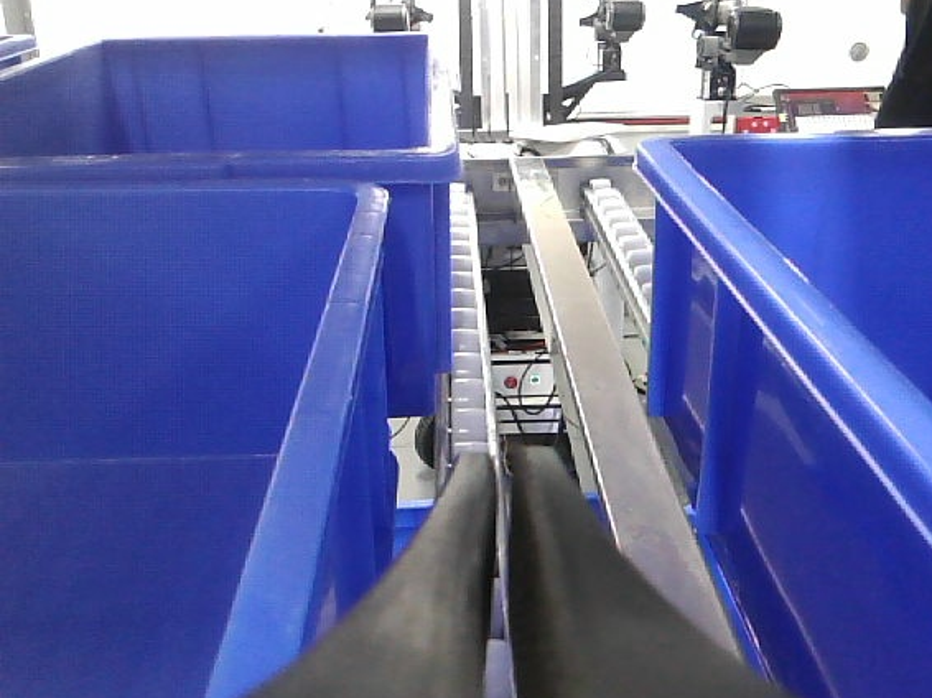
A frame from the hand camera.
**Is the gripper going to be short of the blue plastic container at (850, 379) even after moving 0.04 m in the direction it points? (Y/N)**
Y

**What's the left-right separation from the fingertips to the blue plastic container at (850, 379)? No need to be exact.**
Right: 9 cm

